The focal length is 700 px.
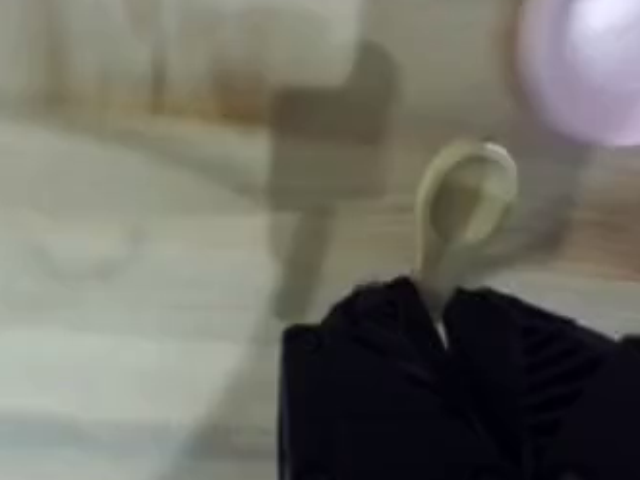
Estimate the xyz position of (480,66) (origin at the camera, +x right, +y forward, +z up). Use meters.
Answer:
(0.051, 0.230, 0.055)

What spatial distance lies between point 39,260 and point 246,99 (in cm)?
10.0

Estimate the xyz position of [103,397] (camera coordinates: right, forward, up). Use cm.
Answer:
(-9.2, 29.3, -6.7)

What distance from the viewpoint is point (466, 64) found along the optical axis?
0.751 feet

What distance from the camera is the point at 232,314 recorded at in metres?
0.28

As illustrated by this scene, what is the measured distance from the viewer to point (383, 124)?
0.24 m

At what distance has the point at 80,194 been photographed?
9.53 inches

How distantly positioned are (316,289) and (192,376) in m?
0.07

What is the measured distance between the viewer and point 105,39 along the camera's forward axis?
0.704ft

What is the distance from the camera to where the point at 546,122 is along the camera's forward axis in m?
0.24

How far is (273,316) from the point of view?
0.910ft

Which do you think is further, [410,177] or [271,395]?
[271,395]

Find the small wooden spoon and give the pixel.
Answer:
(465, 198)

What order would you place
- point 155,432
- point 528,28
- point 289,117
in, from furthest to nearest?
point 155,432, point 289,117, point 528,28

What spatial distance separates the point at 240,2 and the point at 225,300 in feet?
0.37

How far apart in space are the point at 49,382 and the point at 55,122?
0.12 meters

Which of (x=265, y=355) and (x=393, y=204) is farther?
(x=265, y=355)

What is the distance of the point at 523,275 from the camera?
0.28 m
